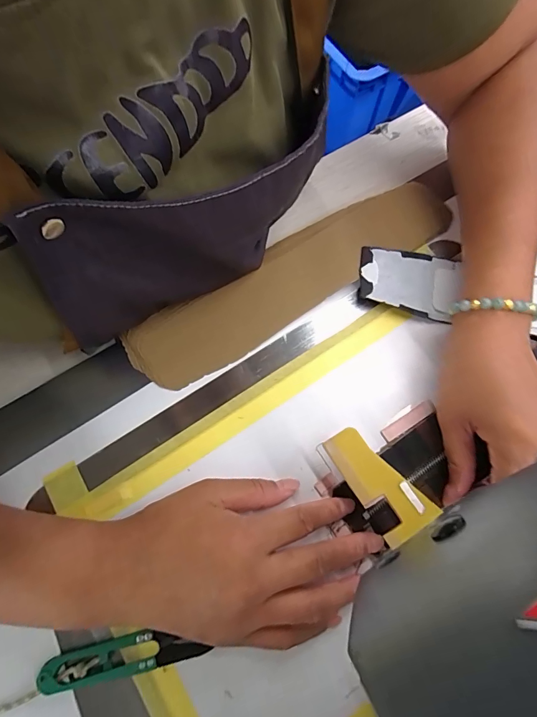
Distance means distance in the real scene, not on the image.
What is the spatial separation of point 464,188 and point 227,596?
34.3 cm

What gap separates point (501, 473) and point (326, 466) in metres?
0.11

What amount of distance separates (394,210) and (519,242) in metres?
0.11

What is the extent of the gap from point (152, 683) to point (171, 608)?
0.232ft

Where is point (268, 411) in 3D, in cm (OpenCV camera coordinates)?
(0.0, 4.0, 28.8)

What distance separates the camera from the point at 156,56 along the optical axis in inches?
7.13

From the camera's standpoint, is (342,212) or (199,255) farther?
(342,212)

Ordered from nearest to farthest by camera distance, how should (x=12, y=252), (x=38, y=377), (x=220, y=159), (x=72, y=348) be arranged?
(x=12, y=252)
(x=220, y=159)
(x=72, y=348)
(x=38, y=377)

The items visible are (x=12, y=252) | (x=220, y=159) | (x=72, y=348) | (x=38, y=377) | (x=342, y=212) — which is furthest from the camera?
(x=342, y=212)

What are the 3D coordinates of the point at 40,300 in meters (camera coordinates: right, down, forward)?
(-0.133, -0.033, 0.219)

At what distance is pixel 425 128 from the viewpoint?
0.38 metres

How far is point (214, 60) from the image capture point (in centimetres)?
19.8

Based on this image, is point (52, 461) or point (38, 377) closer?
point (52, 461)

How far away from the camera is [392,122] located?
376 millimetres

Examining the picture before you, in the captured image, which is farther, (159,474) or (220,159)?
(159,474)

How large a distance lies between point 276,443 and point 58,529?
147mm

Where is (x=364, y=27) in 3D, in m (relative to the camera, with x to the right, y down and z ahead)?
(0.063, -0.217, 0.248)

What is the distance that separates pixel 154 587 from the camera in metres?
0.21

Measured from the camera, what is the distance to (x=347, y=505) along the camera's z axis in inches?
10.24

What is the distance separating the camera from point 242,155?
0.23 metres

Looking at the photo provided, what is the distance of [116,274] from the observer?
223mm

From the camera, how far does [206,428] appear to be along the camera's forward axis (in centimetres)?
28.3

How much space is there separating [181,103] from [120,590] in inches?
10.48
